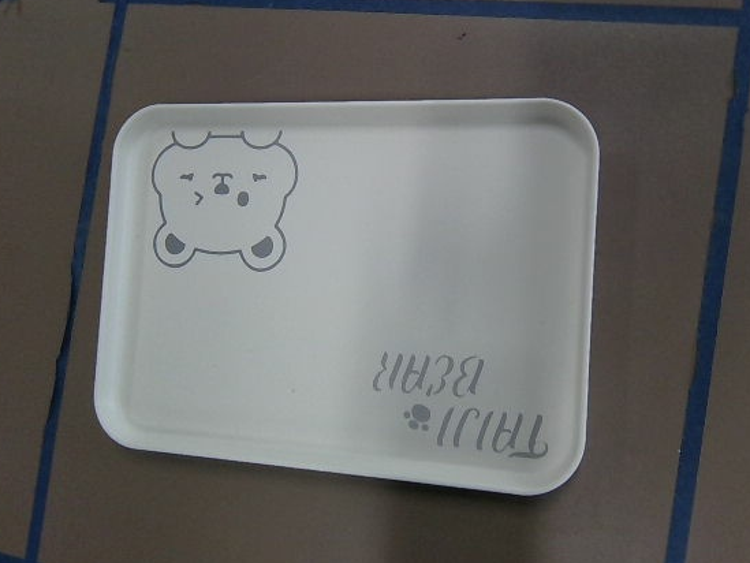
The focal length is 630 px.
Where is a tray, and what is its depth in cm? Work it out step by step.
Pixel: (349, 286)
Edge pixels: (104, 277), (590, 299)
Apparent size = √((590 − 104)² + (299 − 277)²) = 486 px
Actual size ≈ 30.8 cm
Distance = focal length × actual size ÷ apparent size = 630 × 30.8 ÷ 486 = 39.9 cm
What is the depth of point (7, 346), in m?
0.439
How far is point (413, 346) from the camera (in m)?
0.377
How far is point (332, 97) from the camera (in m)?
0.397
